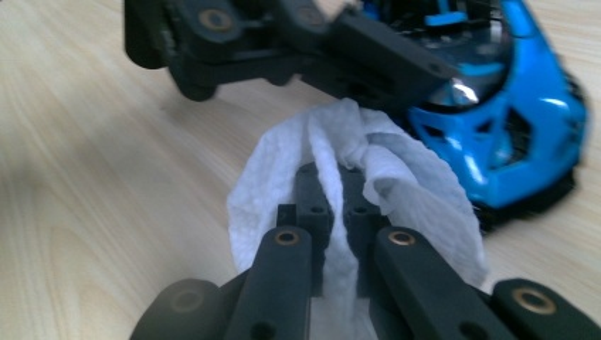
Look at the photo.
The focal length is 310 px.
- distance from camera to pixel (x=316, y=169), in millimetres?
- About 90 millimetres.
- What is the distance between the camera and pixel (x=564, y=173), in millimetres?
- About 90 millimetres.
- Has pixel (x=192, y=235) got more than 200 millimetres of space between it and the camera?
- No.
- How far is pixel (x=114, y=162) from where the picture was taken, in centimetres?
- About 16.4 centimetres.
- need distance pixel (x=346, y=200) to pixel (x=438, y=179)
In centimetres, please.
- About 2.7 centimetres.
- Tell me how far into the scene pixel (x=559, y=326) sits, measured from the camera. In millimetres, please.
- About 46 millimetres.
